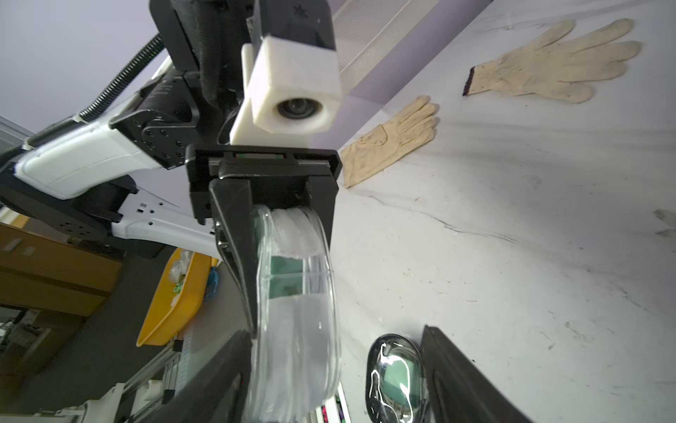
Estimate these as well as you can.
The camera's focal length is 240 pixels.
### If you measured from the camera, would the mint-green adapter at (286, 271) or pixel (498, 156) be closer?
the mint-green adapter at (286, 271)

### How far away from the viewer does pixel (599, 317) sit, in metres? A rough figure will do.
0.24 m

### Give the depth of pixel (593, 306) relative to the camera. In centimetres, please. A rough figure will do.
25 cm

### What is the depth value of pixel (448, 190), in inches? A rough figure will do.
16 in

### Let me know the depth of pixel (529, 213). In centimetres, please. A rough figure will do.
32 cm

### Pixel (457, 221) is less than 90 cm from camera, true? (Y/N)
Y

